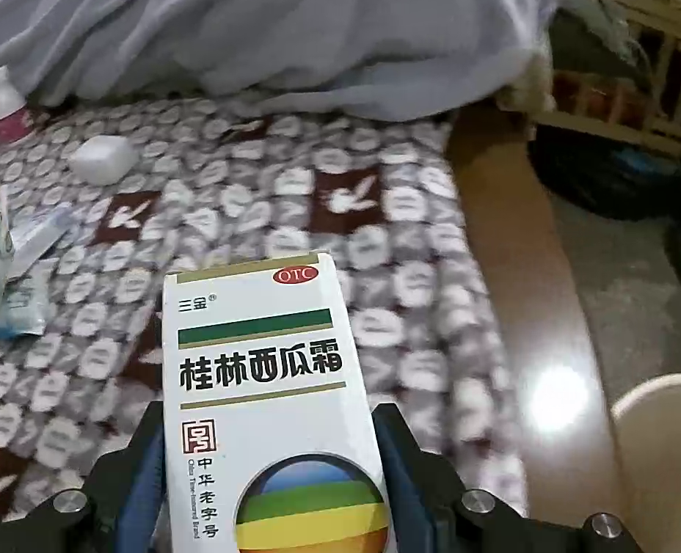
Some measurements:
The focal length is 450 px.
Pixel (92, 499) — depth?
Looks like 68 millimetres.
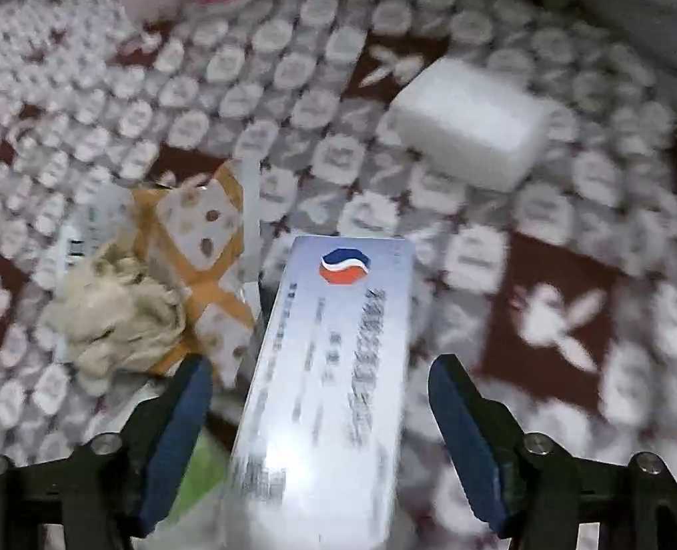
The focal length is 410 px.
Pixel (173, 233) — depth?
Looks like 133 millimetres.
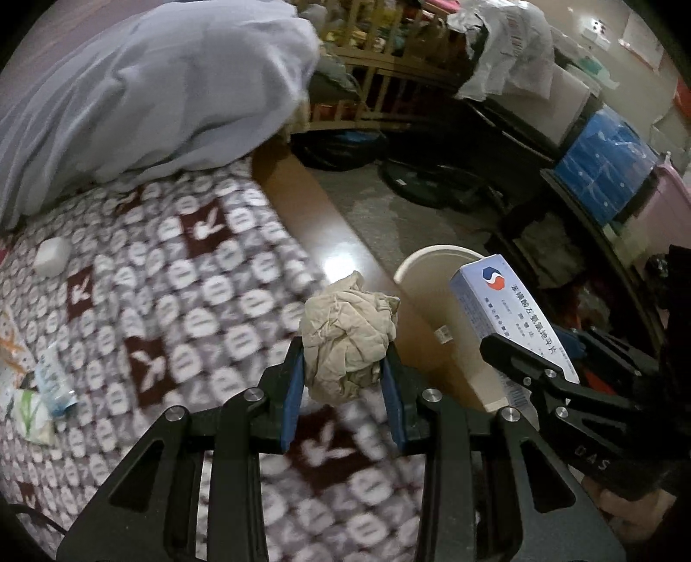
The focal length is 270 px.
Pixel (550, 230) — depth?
Looks like 745 millimetres.
